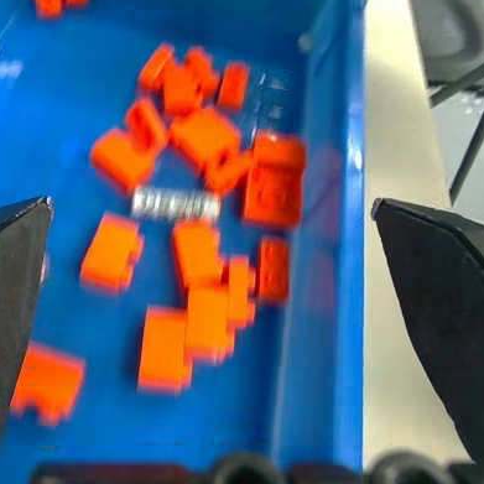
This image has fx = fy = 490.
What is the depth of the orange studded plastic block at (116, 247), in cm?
22.8
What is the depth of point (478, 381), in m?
0.068
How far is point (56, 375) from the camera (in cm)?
19.2
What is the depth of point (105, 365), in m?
0.206
